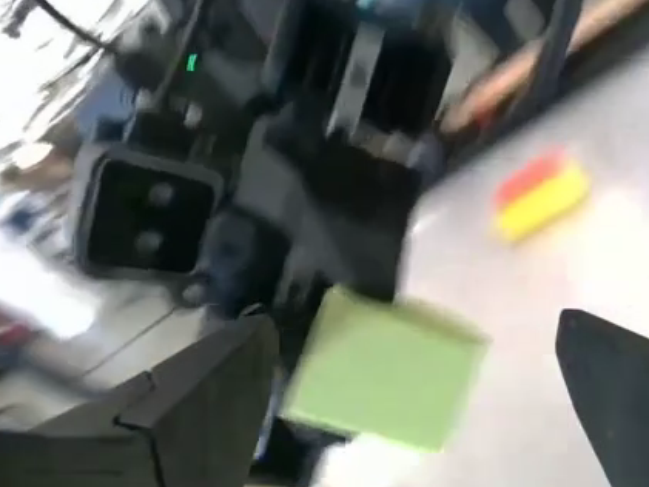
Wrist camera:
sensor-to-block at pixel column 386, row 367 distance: 4.3 in
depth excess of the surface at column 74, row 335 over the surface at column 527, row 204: 195.2 in
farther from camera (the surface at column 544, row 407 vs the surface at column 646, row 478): The surface at column 544, row 407
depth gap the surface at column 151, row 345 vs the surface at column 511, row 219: 144.8 in
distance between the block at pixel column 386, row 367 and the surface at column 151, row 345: 169.8 in
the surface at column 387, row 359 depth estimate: 4.3 in
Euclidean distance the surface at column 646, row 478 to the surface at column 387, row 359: 2.1 in
